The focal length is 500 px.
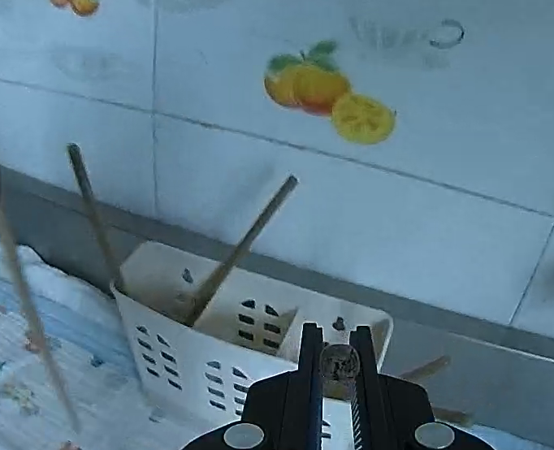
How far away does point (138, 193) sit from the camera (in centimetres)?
46.0

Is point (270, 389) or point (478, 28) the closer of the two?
point (270, 389)

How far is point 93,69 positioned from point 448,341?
38.1 centimetres

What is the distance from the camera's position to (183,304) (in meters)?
0.396

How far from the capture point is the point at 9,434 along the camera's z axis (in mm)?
371

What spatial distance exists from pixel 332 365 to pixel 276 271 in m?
0.309

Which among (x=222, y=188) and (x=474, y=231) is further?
(x=222, y=188)

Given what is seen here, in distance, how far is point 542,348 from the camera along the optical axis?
0.358m

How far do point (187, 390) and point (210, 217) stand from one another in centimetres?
15.1

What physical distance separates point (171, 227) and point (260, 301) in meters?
0.134

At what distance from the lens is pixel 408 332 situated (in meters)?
0.391

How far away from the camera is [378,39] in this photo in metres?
0.308

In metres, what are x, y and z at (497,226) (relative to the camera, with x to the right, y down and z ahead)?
(0.160, 0.001, 0.340)

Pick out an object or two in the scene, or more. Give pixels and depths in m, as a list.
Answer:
- white plastic holder (201, 353): 0.331 m

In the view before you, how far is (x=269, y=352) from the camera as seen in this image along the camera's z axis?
0.407 meters

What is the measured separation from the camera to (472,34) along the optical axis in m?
0.282

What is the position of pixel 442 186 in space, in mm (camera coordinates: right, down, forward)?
(117, -27, 343)

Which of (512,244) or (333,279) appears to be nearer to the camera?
(512,244)
